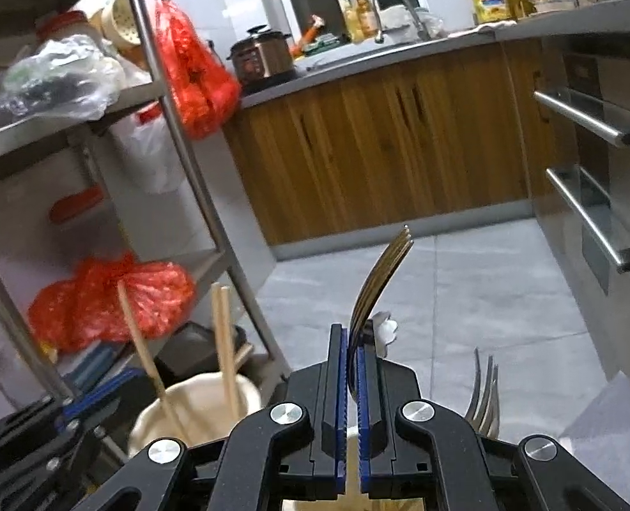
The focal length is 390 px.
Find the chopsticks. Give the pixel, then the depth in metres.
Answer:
(225, 348), 0.197 metres

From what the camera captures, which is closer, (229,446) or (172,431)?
(229,446)

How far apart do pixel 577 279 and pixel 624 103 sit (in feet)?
2.116

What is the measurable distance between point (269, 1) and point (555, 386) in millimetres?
2132

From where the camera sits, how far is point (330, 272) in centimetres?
167.5

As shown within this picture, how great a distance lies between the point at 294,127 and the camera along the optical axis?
5.124ft

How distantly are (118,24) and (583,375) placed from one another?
1.713 m

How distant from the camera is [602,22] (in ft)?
1.157

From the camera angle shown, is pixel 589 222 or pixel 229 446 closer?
pixel 229 446

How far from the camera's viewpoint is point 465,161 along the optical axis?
1442mm

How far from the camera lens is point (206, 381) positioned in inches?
8.64

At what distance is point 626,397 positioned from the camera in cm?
24.6

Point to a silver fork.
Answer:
(484, 393)

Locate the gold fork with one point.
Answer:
(385, 272)

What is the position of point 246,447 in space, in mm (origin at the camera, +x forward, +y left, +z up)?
(72, 15, -39)

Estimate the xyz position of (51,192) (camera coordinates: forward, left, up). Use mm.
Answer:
(838, 683, 150)

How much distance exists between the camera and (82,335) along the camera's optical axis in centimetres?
59.9

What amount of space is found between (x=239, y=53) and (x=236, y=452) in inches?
70.72

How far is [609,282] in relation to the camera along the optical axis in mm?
638

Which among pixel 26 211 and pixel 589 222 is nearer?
pixel 589 222
